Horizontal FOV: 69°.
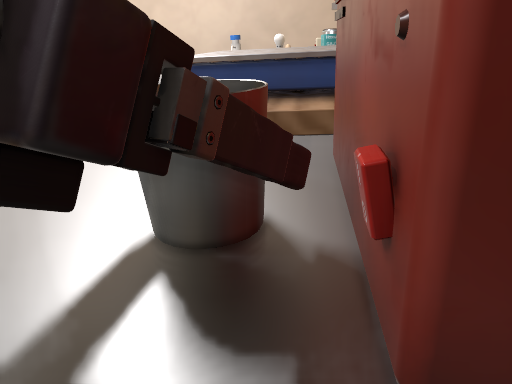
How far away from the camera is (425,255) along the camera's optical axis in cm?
9.5

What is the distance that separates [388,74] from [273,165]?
0.068 meters

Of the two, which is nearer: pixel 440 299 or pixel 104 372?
pixel 440 299

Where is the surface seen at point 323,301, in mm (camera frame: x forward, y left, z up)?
(163, -30, -48)

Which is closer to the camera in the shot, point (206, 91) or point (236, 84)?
point (206, 91)

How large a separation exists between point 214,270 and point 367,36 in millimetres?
132

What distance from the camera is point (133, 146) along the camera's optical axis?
0.114 meters

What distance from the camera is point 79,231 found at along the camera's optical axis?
0.783ft

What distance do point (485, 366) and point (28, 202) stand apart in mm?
153

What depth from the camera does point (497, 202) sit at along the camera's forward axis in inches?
3.35

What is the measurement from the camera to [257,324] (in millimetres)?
152

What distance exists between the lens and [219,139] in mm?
136

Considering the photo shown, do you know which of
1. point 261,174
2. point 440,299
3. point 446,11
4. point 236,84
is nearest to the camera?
point 446,11

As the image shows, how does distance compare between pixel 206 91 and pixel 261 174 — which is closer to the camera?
pixel 206 91

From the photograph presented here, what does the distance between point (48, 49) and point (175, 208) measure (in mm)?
120

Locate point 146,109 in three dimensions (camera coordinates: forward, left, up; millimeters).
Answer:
(116, 34, 26)

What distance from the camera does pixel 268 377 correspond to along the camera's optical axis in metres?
0.128

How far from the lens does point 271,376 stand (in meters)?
0.128

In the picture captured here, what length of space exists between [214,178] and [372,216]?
0.096 metres

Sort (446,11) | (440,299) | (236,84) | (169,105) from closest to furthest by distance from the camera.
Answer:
(446,11), (440,299), (169,105), (236,84)

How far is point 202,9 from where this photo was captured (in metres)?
3.124

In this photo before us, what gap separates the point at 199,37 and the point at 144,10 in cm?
51.6

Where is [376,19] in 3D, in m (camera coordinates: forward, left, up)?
(0.144, -0.047, 0.067)
